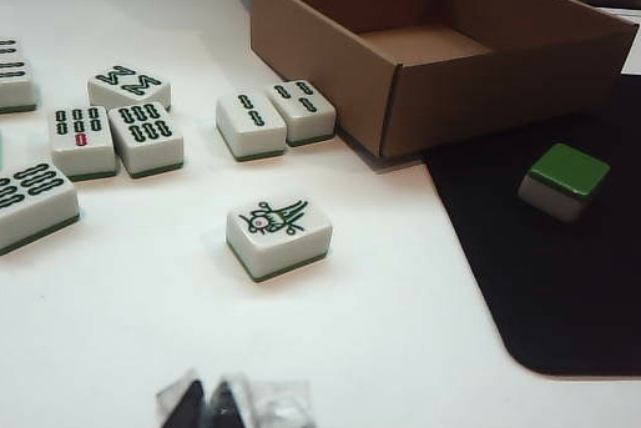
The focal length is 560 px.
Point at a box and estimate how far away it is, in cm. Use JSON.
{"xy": [504, 63], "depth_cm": 33.1}
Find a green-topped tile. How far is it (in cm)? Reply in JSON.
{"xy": [565, 169], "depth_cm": 31.7}
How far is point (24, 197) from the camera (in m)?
0.27
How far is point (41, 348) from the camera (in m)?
0.23
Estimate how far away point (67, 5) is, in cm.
50.3
